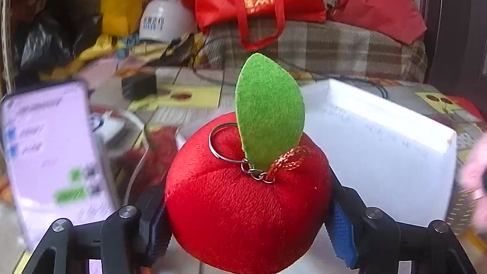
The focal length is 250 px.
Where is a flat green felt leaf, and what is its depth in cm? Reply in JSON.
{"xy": [268, 121], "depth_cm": 8.2}
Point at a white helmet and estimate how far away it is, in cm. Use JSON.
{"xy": [163, 22], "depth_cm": 71.4}
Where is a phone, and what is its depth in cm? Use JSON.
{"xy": [54, 161], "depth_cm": 11.2}
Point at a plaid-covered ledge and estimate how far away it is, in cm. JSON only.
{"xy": [332, 49], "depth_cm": 67.4}
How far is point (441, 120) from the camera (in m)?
0.385
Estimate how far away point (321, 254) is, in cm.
15.8
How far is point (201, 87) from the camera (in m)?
0.479
